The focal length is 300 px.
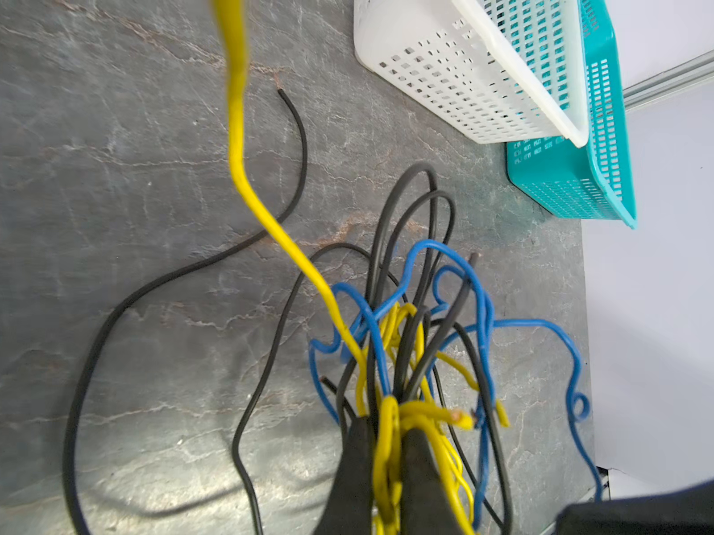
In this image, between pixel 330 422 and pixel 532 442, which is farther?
pixel 532 442

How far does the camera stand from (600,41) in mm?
493

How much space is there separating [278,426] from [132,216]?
0.126m

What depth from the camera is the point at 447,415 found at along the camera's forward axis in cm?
8.2

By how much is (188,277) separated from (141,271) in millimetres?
19

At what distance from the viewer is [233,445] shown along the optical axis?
0.533 ft

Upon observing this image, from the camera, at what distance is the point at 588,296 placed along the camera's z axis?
0.595 meters

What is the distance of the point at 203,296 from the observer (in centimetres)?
16.1

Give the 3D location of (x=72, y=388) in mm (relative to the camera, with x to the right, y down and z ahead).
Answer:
(-113, 46, 130)

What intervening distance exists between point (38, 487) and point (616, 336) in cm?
76.4

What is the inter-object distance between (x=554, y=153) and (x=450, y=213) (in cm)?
15.8

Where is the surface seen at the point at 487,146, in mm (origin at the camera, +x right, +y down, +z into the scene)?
(167, -143, 369)

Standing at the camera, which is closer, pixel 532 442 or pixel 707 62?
pixel 532 442

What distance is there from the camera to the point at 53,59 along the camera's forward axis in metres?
0.136

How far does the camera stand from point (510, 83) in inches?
8.41

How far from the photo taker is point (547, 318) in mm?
438

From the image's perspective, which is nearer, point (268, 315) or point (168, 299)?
point (168, 299)
